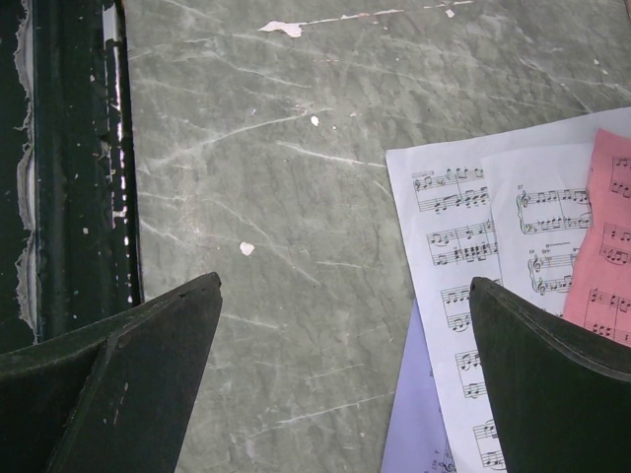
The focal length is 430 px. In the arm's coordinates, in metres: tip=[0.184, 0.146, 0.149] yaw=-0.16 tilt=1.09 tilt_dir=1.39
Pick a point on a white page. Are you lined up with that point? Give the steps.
White page: pixel (448, 229)
Going straight down, the gripper lands at: (345, 308)
Offset right in the image ≈ 0.072 m
Offset up in the image ≈ 0.055 m
Image right, in the arm's axes = (cos(yaw), sin(yaw)) = (cos(-0.16), sin(-0.16)) = (0.987, -0.159)
Image up, in the arm's axes = (-sin(yaw), cos(yaw)) = (0.159, 0.987)
Move = offset right × image right + offset up × image up = 0.072 × (0.987, -0.159) + 0.055 × (0.159, 0.987) = (0.080, 0.043) m
Target = tip + move = (0.184, 0.146) + (0.080, 0.043) = (0.264, 0.189) m
Length of the move = √(0.080² + 0.043²) = 0.091 m
Lined up (within 0.02 m)? 0.091 ≥ 0.02, so no
